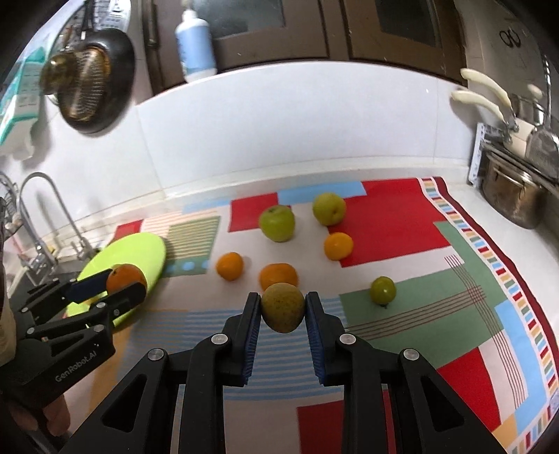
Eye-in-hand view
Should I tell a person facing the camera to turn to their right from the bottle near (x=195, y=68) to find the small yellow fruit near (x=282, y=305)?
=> No.
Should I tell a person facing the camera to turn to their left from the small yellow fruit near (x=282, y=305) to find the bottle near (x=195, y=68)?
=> No.
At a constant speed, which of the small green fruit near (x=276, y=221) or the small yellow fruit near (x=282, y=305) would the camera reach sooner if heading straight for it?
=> The small yellow fruit.
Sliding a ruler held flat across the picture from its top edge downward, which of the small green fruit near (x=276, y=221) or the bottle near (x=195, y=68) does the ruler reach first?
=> The bottle.
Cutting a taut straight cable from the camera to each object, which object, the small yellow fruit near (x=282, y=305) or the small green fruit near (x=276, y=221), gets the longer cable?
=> The small green fruit.
